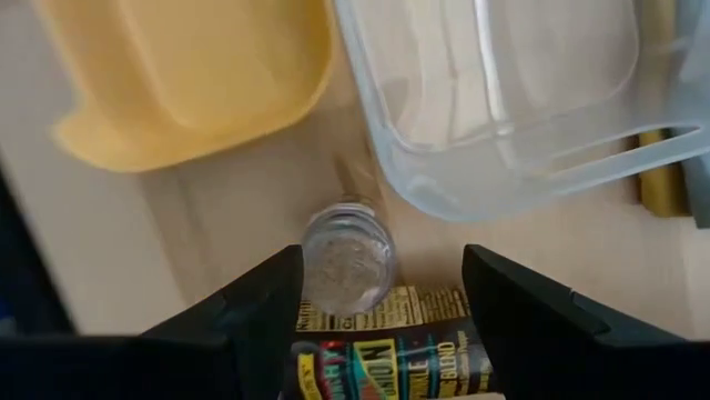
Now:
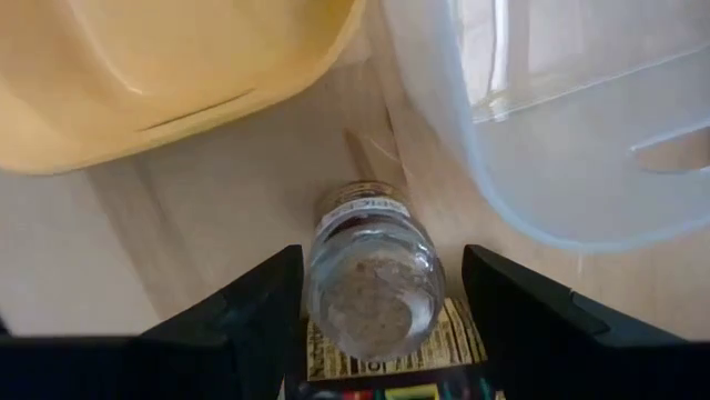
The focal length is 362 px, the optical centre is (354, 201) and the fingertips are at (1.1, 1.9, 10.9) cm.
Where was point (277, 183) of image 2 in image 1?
[281, 196]
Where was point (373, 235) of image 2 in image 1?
[342, 223]
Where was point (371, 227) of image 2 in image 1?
[341, 218]
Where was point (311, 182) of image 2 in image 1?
[307, 195]
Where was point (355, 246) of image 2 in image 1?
[327, 230]
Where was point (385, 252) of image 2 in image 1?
[349, 235]
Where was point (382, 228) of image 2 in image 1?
[349, 219]
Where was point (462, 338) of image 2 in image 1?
[416, 307]
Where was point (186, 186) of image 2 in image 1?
[213, 193]
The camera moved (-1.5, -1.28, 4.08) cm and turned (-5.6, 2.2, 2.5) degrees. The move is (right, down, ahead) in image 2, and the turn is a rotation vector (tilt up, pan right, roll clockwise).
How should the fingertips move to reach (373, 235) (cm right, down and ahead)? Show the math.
In image 1: (342, 223)
Lens distortion: small
Corrected for the turn = (342, 223) rotated by (5.6, -2.2, -2.5) degrees = (328, 188)
Disparity in y = 188 - 235 = -47 px
Pixels from centre = 188 - 201 = -13 px
Depth = (focal length * move down - pixels from centre * move ahead) / disparity = (362 * (-1.28) - (-13) * 4.08) / (-47) = (-463.36 - (-53.04)) / (-47) = -410.32 / (-47) = 8.7 cm
Right of the camera = (x - centre x) * depth / focal length = (373 - 354) * 8.7 / 362 = 0.5 cm
Down from the camera = (y - centre y) * depth / focal length = (235 - 201) * 8.7 / 362 = 0.8 cm
From the fingertips = (right, down, depth) - fingertips = (0.5, 0.8, 8.7) - (1.1, 1.9, 10.9) = (-0.6, -1.1, -2.2) cm
Between the fingers? maybe
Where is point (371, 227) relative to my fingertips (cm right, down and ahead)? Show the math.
In image 1: (341, 218)
Lens distortion: small
Corrected for the turn = (341, 218) rotated by (5.6, -2.2, -2.5) degrees = (327, 183)
Disparity in x = 327 - 371 = -44 px
Pixels from centre = 327 - 354 = -27 px
Depth = (focal length * move right - pixels from centre * move ahead) / disparity = (362 * (-1.5) - (-27) * 4.08) / (-44) = (-543 - (-110.16)) / (-44) = -432.84 / (-44) = 9.8 cm
Right of the camera = (x - centre x) * depth / focal length = (371 - 354) * 9.8 / 362 = 0.5 cm
Down from the camera = (y - centre y) * depth / focal length = (227 - 201) * 9.8 / 362 = 0.7 cm
From the fingertips = (right, down, depth) - fingertips = (0.5, 0.7, 9.8) - (1.1, 1.9, 10.9) = (-0.6, -1.2, -1.1) cm
Between the fingers? maybe
